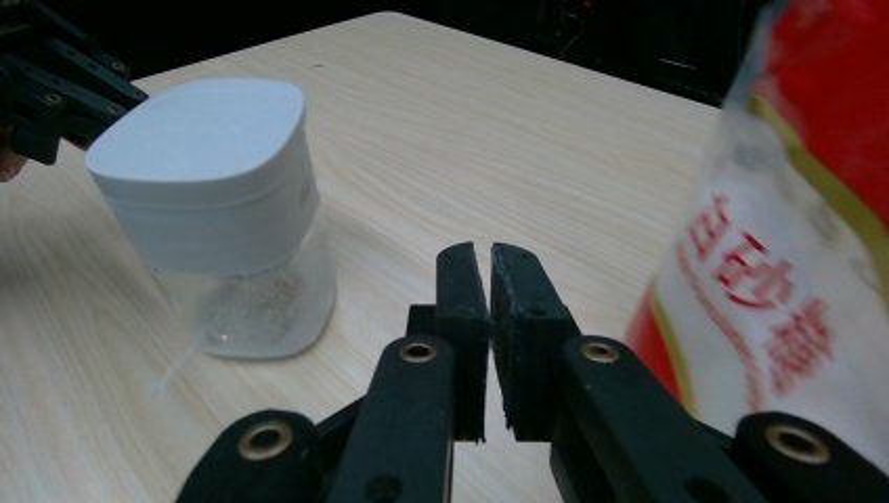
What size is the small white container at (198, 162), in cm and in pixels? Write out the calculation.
Actual size ≈ 13.7 cm
Edge pixels: (187, 84), (233, 355)
Size in the image = √((233 − 187)² + (355 − 84)²) = 275 px
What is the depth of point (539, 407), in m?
0.07
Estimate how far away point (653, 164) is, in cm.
38.7
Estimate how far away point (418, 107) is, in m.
0.45
